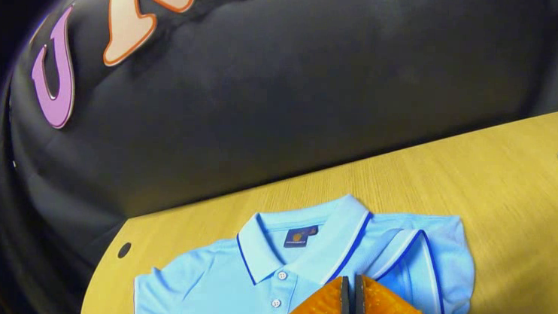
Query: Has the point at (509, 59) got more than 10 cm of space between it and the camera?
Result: yep
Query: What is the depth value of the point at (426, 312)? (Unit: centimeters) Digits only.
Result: 11.7
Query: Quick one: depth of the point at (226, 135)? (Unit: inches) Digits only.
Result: 14.3
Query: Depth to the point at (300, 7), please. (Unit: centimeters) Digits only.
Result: 24.3
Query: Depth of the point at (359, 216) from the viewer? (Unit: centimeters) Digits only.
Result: 25.2
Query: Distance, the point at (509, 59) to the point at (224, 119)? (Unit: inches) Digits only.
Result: 17.8
